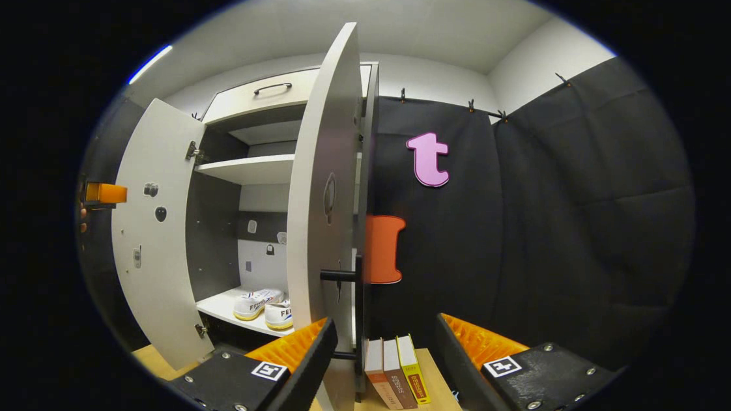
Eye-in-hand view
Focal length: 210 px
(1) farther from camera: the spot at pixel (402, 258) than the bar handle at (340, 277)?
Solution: Yes
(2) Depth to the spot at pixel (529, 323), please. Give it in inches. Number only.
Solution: 20.3
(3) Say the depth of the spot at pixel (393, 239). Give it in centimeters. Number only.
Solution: 81.3
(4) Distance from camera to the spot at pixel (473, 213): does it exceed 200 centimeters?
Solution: No
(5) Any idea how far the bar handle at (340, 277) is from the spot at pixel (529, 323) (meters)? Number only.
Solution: 0.920
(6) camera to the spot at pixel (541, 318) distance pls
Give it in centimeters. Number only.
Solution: 47.2
